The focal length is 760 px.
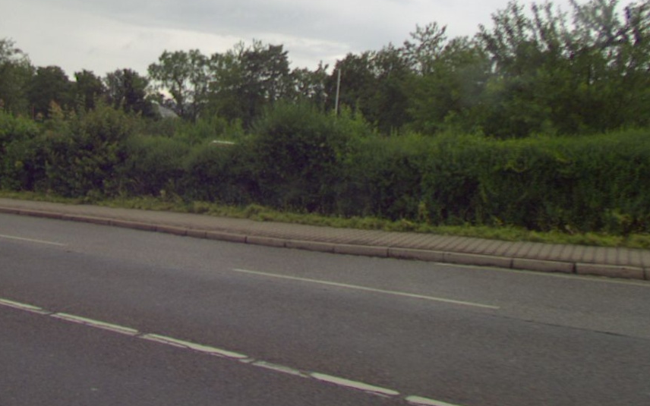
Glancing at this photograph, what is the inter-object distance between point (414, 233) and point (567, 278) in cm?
338

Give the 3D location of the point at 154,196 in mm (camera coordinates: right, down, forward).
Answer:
(-3981, -102, 17512)

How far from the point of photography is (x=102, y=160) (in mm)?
17707

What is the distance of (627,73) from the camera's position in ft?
56.6

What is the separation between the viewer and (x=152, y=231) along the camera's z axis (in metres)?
13.9

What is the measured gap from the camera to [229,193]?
16310 millimetres

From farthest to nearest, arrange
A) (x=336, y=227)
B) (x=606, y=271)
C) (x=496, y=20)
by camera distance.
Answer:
1. (x=496, y=20)
2. (x=336, y=227)
3. (x=606, y=271)

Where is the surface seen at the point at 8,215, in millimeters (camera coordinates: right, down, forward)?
(-6979, 332, 15965)

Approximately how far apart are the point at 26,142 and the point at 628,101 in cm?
1426

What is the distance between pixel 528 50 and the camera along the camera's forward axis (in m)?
17.4

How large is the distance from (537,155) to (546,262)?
10.1 ft

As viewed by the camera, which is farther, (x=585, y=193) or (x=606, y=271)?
(x=585, y=193)

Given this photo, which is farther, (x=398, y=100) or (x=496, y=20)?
(x=398, y=100)

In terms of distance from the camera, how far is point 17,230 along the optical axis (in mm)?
12966

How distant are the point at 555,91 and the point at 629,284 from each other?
683 centimetres

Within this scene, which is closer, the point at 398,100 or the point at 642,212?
the point at 642,212

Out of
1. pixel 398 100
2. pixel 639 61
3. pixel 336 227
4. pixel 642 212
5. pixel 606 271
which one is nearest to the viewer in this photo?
pixel 606 271

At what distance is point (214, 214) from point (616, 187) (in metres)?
7.25

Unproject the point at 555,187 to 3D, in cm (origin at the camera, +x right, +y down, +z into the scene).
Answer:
(374, -30, 1392)

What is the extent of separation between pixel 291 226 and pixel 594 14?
8779mm

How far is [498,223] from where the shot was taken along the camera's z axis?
14106 mm

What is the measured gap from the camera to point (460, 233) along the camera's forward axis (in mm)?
13672

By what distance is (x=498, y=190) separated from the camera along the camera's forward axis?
46.3 ft
